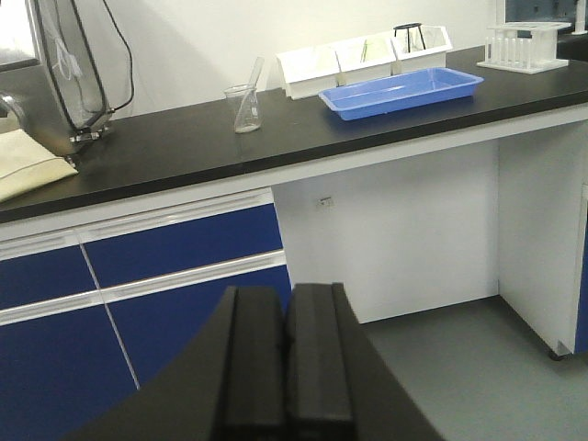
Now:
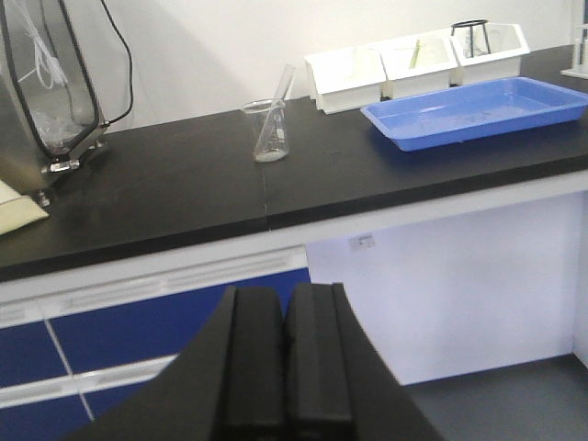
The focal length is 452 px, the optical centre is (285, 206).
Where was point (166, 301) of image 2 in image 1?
[170, 230]
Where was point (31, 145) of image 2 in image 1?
[63, 120]
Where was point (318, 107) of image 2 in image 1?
[287, 95]
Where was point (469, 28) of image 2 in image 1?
[407, 30]
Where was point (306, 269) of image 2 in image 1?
[272, 205]
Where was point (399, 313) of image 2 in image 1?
[356, 262]
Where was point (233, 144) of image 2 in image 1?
[218, 122]
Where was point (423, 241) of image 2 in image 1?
[372, 201]
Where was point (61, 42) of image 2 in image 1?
[76, 42]
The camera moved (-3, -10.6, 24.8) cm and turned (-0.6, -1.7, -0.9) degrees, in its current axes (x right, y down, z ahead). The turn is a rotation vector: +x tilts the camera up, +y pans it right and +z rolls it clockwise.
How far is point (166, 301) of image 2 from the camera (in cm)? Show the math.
In image 1: (170, 230)
Lens distortion: small
Without the rotation = (170, 230) rotated by (0.6, 1.7, 0.9) degrees = (184, 223)
Parallax in y = 223 - 301 = -78 px
Pixels from centre = 223 - 206 = 17 px
Depth = (focal length * move down - pixels from centre * move ahead) / parallax = (452 * (-10.6) - 17 * 24.8) / (-78) = (-4791.2 - 421.6) / (-78) = -5212.8 / (-78) = 66.8 cm
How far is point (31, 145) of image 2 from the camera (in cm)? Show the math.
In image 1: (63, 120)
Lens distortion: small
Without the rotation = (63, 120) rotated by (0.6, 1.7, 0.9) degrees = (80, 113)
Parallax in x = 80 - 31 = 49 px
Pixels from centre = 80 - 285 = -205 px
Depth = (focal length * move right - pixels from centre * move ahead) / parallax = (452 * (-3) - (-205) * 24.8) / 49 = (-1356 - (-5084)) / 49 = 3728 / 49 = 76.1 cm
